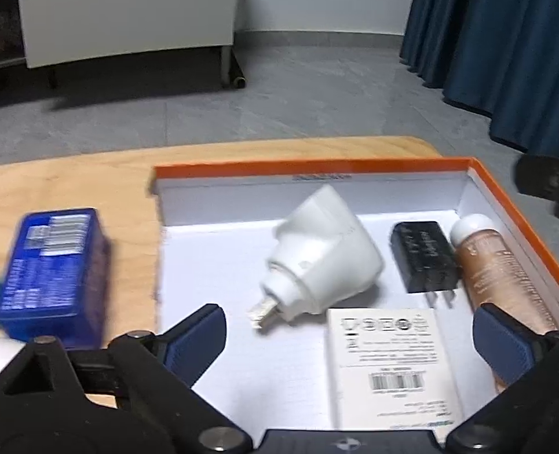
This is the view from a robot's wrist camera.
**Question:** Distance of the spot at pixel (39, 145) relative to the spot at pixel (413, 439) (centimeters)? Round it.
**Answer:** 127 centimeters

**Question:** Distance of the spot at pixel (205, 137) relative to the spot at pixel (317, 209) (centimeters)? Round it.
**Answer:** 96 centimeters

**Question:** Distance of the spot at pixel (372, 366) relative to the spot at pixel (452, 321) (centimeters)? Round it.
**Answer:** 8 centimeters

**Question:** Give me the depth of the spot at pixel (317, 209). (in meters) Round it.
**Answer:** 0.23 meters

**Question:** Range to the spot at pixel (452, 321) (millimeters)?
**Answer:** 246 millimeters

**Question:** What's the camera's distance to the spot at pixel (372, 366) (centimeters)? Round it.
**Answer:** 19 centimeters

